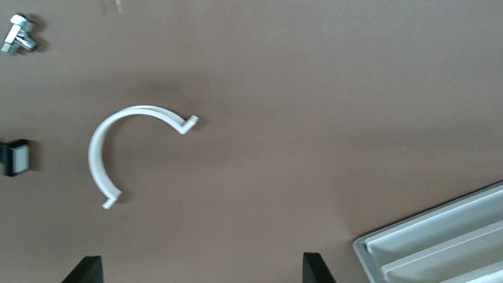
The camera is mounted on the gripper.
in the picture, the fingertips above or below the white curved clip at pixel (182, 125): below
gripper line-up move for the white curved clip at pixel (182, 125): left by 5.2 cm, up by 4.6 cm
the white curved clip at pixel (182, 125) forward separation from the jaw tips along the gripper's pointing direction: 31.4 cm
